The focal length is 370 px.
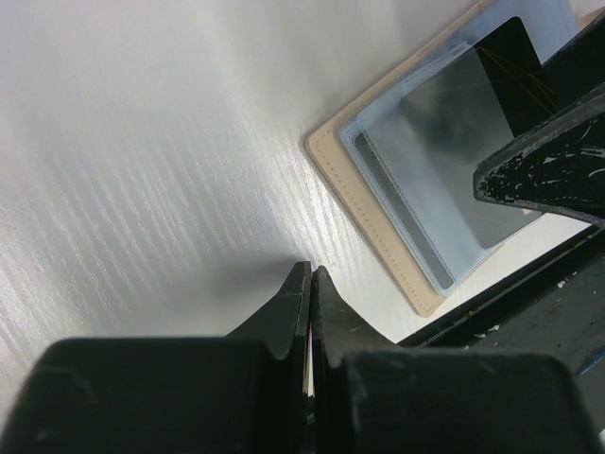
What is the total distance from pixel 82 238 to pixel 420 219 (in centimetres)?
13.5

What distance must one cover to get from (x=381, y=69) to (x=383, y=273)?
0.289 feet

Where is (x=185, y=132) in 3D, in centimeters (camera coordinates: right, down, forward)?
(-4.2, -3.3, 12.8)

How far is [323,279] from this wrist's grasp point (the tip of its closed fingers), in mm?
25

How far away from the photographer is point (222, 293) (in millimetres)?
140

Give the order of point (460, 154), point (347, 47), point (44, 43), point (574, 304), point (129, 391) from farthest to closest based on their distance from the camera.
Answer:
point (574, 304), point (460, 154), point (347, 47), point (44, 43), point (129, 391)

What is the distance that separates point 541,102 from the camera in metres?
0.154

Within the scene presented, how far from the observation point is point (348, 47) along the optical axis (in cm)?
14.7

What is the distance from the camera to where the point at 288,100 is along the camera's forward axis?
14.0 centimetres

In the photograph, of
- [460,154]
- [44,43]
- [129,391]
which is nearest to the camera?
[129,391]

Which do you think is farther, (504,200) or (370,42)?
(370,42)

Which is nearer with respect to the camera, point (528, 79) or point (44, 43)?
point (44, 43)

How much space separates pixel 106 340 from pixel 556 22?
0.242 m

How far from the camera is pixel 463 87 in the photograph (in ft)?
0.527

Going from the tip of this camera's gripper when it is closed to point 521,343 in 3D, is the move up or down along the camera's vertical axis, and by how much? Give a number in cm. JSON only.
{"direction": "down", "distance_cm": 4.7}

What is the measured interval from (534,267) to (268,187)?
0.535ft

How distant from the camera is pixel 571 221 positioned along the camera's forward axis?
0.216 m

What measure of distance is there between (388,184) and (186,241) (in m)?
0.087

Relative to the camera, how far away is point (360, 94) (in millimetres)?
152

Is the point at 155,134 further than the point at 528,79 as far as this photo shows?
No

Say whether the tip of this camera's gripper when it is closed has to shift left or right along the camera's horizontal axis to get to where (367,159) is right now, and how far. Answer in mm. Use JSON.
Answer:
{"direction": "right", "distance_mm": 24}

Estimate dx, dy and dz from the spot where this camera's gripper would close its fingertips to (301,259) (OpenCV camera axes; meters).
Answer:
(-0.003, -0.006, 0.002)

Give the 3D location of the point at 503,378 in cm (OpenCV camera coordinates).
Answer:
(1.7, 1.3, 3.1)

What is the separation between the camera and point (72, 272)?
12.0 centimetres

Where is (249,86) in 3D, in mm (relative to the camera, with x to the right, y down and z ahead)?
(-21, -51, 134)

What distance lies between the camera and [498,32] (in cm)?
15.6

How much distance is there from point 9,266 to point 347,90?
0.133 metres
